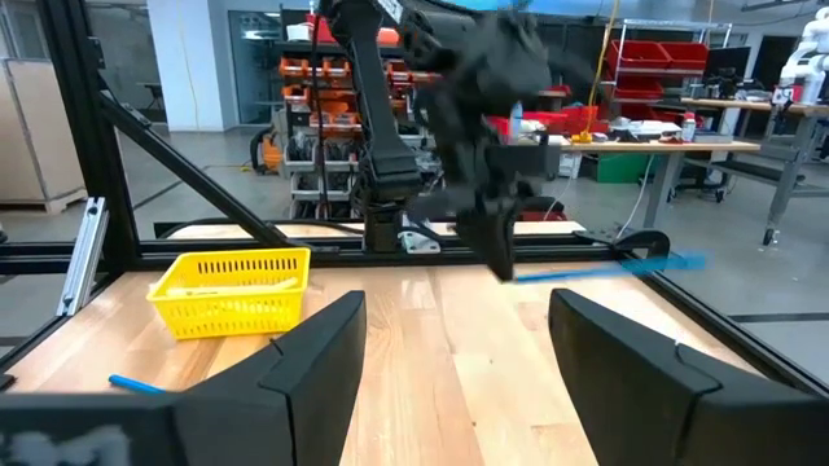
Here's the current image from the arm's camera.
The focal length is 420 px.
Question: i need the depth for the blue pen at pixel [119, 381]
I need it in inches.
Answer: 14.4 inches

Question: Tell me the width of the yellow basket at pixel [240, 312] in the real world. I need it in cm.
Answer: 15.0 centimeters

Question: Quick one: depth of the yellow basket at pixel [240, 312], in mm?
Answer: 433 millimeters

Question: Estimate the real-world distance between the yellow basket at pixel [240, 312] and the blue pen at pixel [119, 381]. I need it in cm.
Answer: 11.5 centimeters

